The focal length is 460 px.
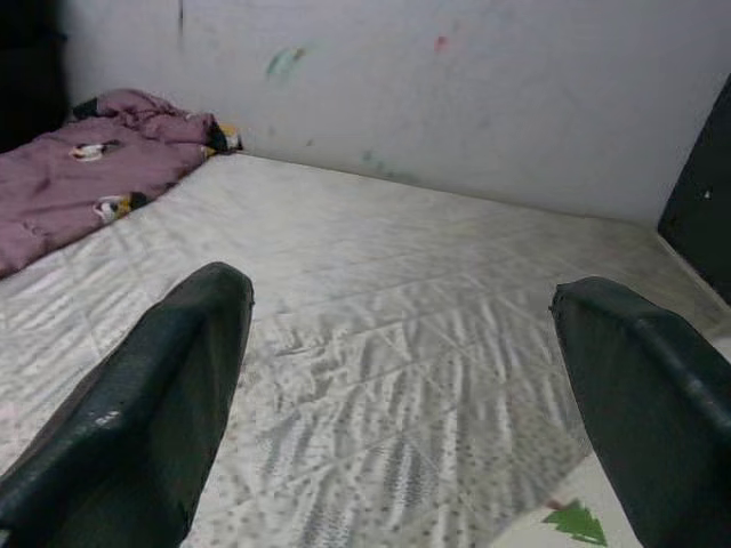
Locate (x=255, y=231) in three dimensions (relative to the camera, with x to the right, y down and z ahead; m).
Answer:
(-0.239, -0.083, 1.001)

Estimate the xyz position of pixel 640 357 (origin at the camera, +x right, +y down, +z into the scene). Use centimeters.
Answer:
(4.2, 1.4, 7.1)

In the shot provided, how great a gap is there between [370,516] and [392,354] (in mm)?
263

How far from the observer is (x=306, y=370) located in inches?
25.96

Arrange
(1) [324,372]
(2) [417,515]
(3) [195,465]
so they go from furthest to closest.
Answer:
(1) [324,372]
(2) [417,515]
(3) [195,465]

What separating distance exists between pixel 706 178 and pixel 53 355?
1.384 meters

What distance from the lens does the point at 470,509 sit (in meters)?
0.507

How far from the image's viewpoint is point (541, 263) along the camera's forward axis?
3.431ft

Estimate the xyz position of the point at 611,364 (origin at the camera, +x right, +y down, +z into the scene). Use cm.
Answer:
(4.2, 1.6, 8.0)

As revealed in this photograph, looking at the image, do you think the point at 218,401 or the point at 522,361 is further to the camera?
the point at 522,361

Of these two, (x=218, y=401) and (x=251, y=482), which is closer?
(x=218, y=401)

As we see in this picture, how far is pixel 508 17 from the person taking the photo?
3.807ft

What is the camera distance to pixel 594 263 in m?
1.082

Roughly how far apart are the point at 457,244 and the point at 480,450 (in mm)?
571

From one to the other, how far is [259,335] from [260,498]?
26.7 centimetres

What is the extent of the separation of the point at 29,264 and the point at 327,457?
2.068 feet

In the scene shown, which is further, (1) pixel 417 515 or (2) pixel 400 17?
(2) pixel 400 17

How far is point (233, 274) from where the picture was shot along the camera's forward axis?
0.092 m

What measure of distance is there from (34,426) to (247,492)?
25.9 centimetres

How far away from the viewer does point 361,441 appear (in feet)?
1.856

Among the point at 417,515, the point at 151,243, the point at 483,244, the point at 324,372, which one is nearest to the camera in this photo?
the point at 417,515

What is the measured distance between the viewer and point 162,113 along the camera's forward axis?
1.384m

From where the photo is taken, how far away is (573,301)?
0.093 metres
